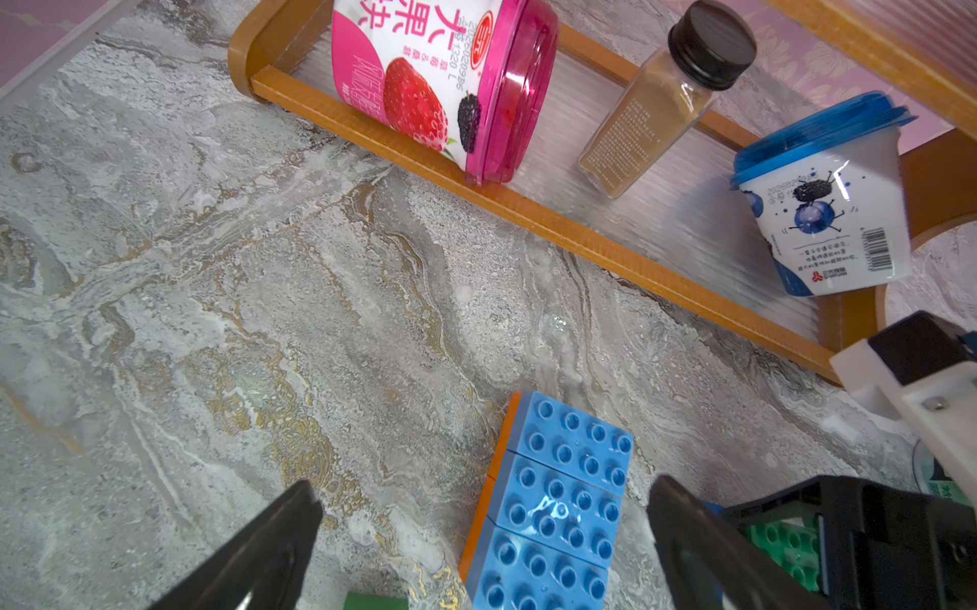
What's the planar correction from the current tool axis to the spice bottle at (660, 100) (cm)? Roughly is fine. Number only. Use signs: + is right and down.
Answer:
[10, -9]
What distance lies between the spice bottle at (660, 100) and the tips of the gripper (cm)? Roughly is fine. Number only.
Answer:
21
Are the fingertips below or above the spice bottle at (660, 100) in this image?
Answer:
below
